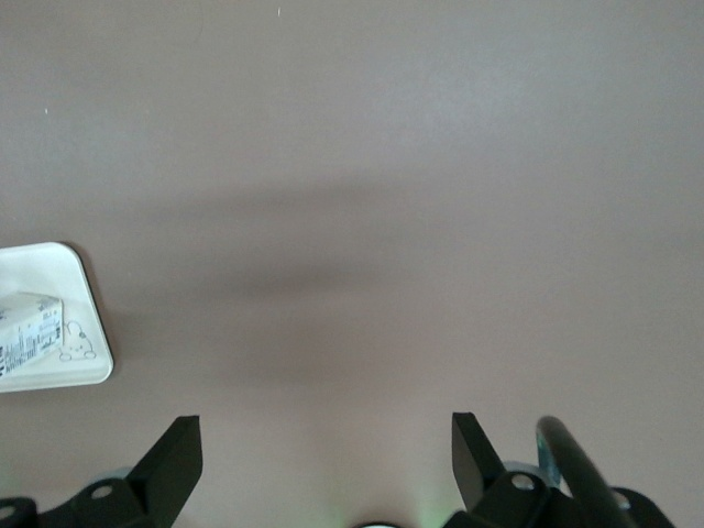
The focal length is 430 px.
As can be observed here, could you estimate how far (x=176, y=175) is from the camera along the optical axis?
546mm

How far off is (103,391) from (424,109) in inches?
24.52

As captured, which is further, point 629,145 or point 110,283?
point 110,283

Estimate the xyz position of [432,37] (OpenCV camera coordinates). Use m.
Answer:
(0.088, -0.257, 0.477)

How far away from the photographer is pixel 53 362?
63.7 centimetres

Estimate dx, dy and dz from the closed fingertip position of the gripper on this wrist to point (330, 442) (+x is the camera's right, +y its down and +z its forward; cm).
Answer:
(-2.6, 21.0, 48.4)

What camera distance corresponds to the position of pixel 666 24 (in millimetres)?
455

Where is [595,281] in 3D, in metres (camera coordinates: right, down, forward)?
(0.309, 0.020, 0.542)

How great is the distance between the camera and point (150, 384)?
64.3 centimetres

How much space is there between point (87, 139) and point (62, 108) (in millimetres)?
46

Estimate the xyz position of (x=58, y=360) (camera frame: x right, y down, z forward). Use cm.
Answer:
(-44.6, 14.2, 63.5)

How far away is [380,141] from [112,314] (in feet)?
1.480

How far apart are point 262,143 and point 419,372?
0.372 meters

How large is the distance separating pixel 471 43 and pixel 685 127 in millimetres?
264

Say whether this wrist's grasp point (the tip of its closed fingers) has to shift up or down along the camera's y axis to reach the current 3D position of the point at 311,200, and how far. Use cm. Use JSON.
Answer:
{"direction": "up", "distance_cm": 14.2}

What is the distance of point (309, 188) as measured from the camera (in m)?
0.537

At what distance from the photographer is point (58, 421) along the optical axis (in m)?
0.678

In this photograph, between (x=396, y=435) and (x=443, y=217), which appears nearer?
(x=443, y=217)

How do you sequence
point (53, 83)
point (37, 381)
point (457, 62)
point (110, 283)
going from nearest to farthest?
point (457, 62) → point (53, 83) → point (110, 283) → point (37, 381)

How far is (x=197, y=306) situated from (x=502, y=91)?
1.577 ft

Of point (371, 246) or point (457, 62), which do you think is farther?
point (371, 246)

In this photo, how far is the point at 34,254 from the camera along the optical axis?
58.5 cm

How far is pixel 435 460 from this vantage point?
0.641m

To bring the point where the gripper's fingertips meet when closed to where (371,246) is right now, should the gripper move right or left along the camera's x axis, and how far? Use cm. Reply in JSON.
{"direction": "right", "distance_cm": 3.2}

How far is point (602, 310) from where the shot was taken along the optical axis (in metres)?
0.552

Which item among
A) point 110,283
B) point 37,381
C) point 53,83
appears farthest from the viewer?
point 37,381

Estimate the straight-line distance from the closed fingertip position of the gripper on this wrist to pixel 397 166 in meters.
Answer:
0.405
